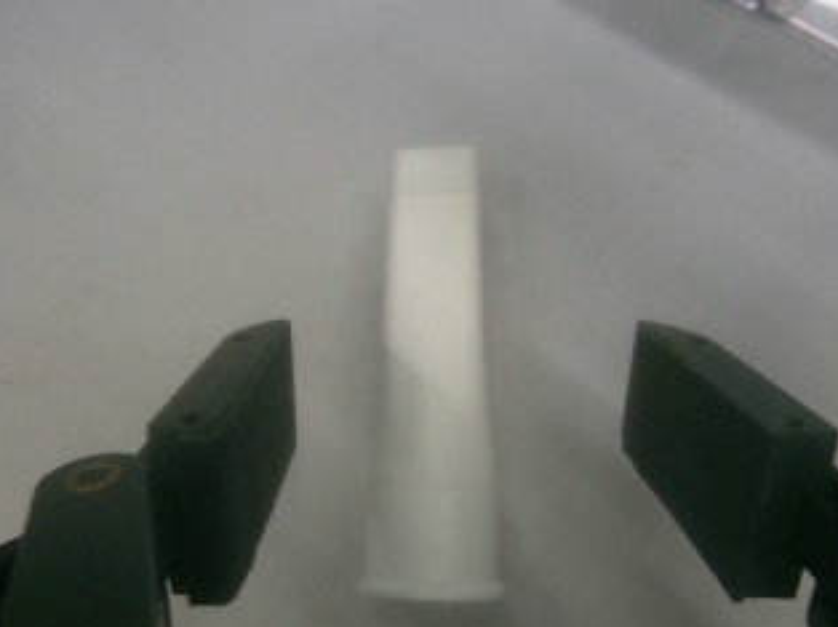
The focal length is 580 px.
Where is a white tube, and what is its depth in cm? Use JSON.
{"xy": [436, 348], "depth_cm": 11.0}
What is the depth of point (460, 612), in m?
0.116
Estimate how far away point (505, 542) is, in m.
0.119
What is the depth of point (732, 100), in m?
0.143
